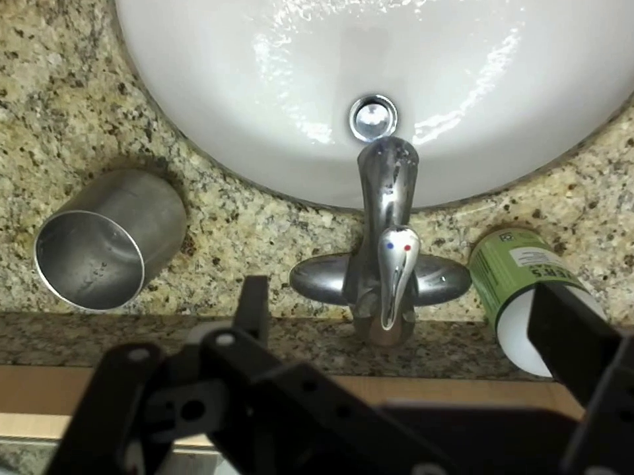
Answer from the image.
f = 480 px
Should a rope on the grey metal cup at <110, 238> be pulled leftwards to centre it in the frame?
No
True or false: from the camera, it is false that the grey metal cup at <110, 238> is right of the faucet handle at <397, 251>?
True
